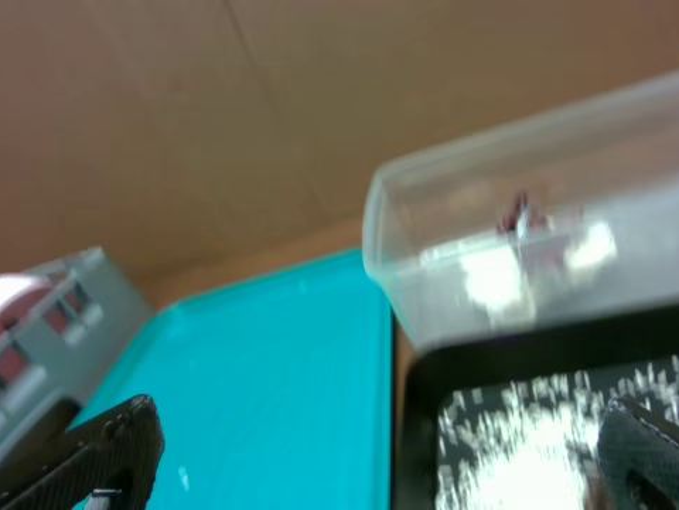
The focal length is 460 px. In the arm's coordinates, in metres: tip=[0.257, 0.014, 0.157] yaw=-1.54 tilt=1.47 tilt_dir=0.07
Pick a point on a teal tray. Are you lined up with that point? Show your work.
Teal tray: pixel (258, 361)
Spot straight below the gripper: below the image
Offset right in the image ≈ -0.181 m
Offset up in the image ≈ 0.246 m
Image right, in the arm's axes = (cos(yaw), sin(yaw)) = (cos(-1.54), sin(-1.54)) = (0.031, -1.000)
Image up, in the arm's axes = (-sin(yaw), cos(yaw)) = (1.000, 0.031)
Move = offset right × image right + offset up × image up = -0.181 × (0.031, -1.000) + 0.246 × (1.000, 0.031) = (0.240, 0.189) m
New position = tip + move = (0.257, 0.014) + (0.240, 0.189) = (0.497, 0.203) m
Length of the move = √(0.240² + 0.189²) = 0.305 m
Lined up (within 0.02 m)? 0.305 ≥ 0.02, so no
